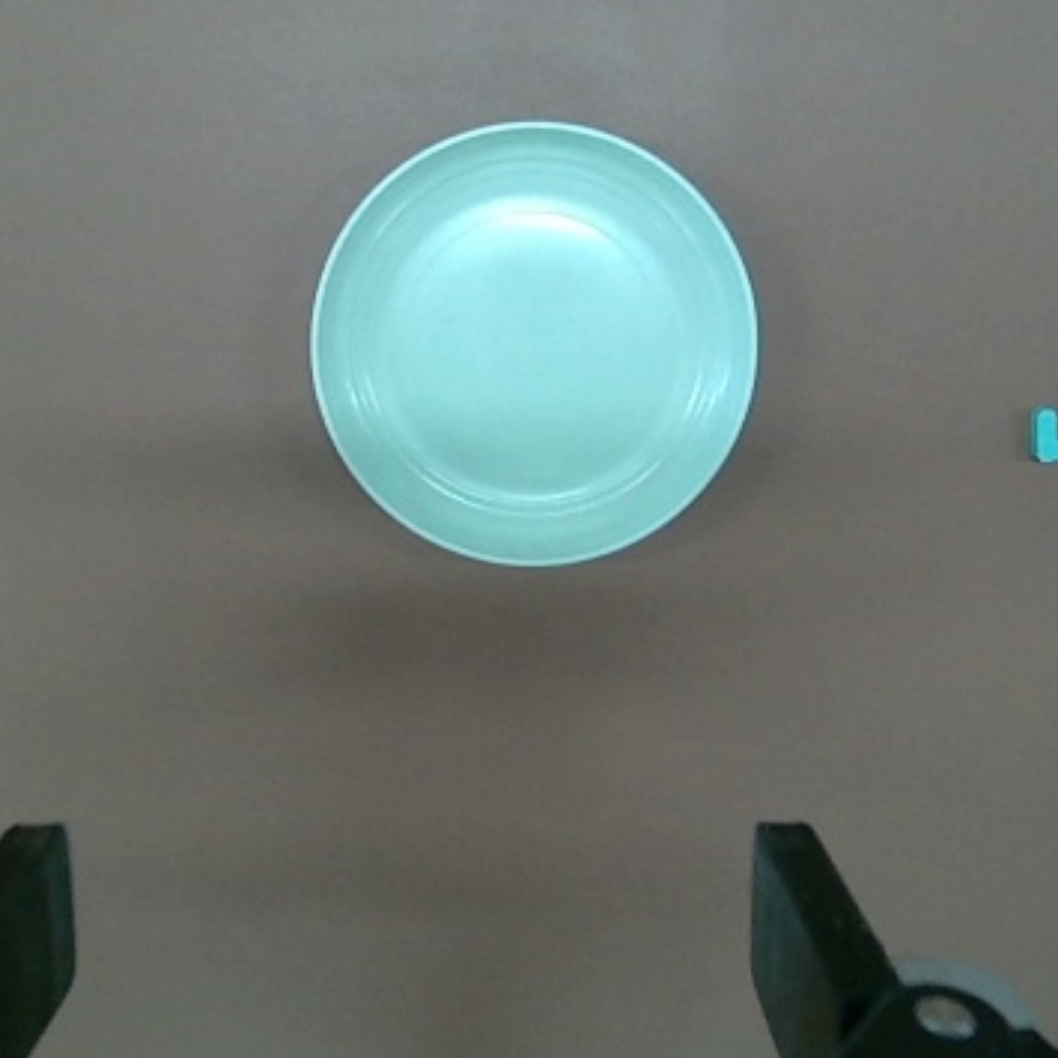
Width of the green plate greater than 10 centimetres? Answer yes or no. yes
